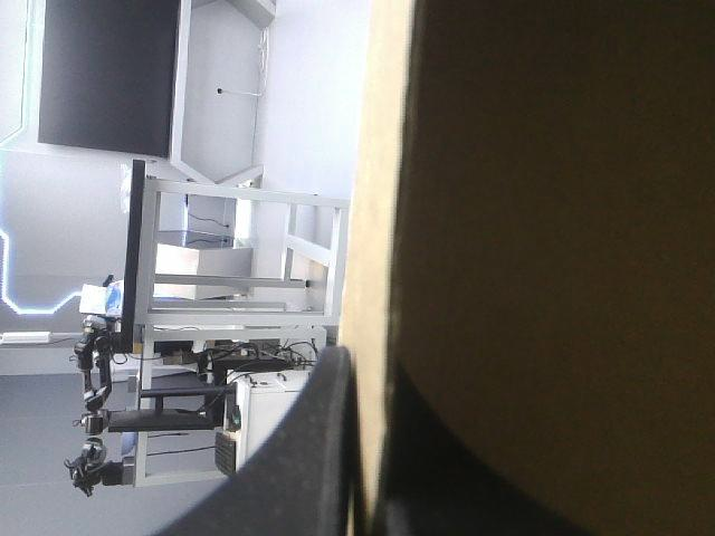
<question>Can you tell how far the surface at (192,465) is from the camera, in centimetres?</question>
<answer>Roughly 315.5 centimetres from the viewpoint.</answer>
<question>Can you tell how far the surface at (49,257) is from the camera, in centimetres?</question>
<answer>Roughly 482.6 centimetres from the viewpoint.</answer>
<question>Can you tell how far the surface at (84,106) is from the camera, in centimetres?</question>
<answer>Roughly 511.1 centimetres from the viewpoint.</answer>
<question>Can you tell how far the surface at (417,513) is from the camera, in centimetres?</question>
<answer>Roughly 6.2 centimetres from the viewpoint.</answer>
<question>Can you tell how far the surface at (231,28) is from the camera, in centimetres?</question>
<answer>Roughly 526.8 centimetres from the viewpoint.</answer>
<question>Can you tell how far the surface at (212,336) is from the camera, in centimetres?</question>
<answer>Roughly 283.7 centimetres from the viewpoint.</answer>
